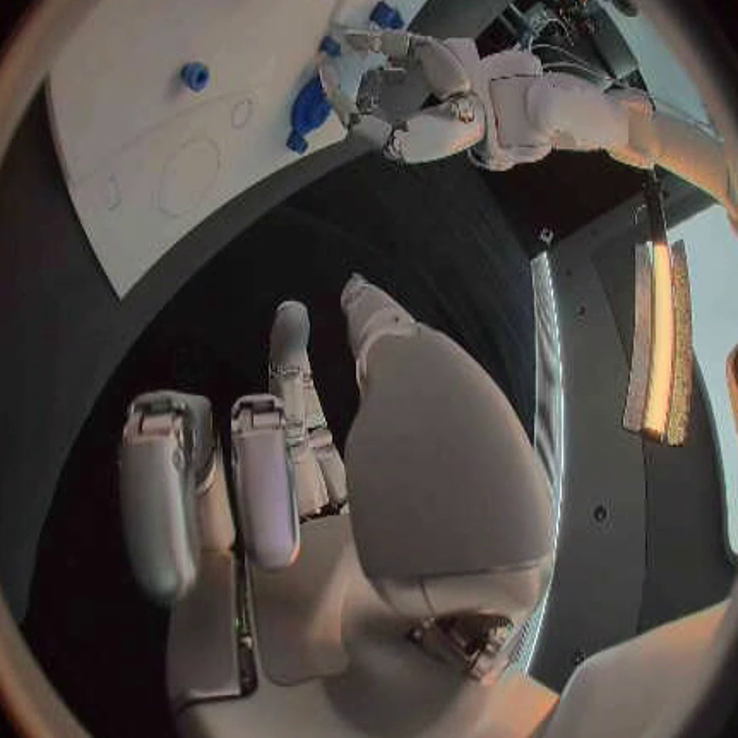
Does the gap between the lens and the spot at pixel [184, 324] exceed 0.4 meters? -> no
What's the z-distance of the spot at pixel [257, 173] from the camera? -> approx. 0.216 meters
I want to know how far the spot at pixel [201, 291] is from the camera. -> approx. 0.240 meters
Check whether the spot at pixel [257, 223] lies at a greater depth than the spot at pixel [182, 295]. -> yes
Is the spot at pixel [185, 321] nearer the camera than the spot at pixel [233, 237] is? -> yes
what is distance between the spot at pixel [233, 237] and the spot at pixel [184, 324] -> approx. 0.119 meters
